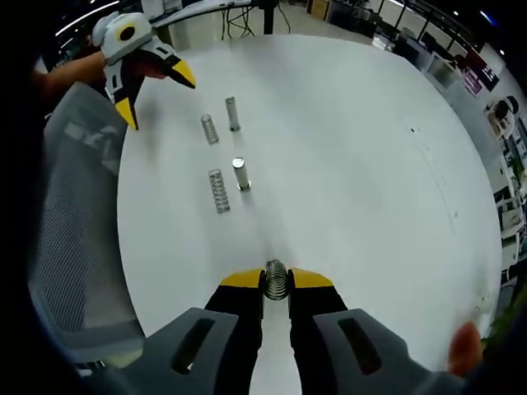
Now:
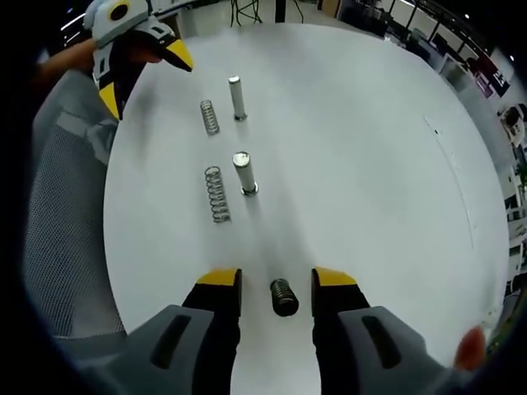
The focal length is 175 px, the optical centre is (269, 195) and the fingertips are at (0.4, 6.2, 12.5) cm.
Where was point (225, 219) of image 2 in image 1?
[226, 209]
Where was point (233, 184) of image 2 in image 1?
[231, 182]
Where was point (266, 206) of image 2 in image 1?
[258, 198]
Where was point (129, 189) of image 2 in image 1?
[142, 190]
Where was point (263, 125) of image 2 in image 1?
[256, 133]
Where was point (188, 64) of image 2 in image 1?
[192, 82]
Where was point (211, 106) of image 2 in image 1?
[210, 119]
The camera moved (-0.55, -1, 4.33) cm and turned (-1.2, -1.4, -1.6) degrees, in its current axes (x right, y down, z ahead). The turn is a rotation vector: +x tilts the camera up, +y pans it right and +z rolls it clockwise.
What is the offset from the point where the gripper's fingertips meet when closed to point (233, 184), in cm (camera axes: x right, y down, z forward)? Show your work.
Match in image 1: (231, 182)
Lens distortion: small
Corrected for the turn = (231, 182) rotated by (1.2, 1.4, 1.6) degrees = (236, 177)
Disparity in y = 177 - 184 = -7 px, too small to triangulate
Depth ≈ 16.8 cm
Right of the camera = (x - centre x) * depth / focal length = (233 - 269) * 16.8 / 175 = -3.5 cm
Down from the camera = (y - centre y) * depth / focal length = (184 - 195) * 16.8 / 175 = -1.1 cm
From the fingertips = (right, down, depth) - fingertips = (-3.5, -1.1, 16.8) - (0.4, 6.2, 12.5) = (-3.9, -7.3, 4.3) cm
Between the fingers? no
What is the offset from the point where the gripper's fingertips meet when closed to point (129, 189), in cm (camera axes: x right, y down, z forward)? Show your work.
Match in image 1: (142, 190)
Lens distortion: too large to triangulate
Depth ≈ 16.4 cm
Right of the camera ≈ -17.2 cm
Down from the camera ≈ -0.7 cm
From the fingertips = (right, down, depth) - fingertips = (-17.2, -0.7, 16.4) - (0.4, 6.2, 12.5) = (-17.6, -6.9, 3.9) cm
Between the fingers? no
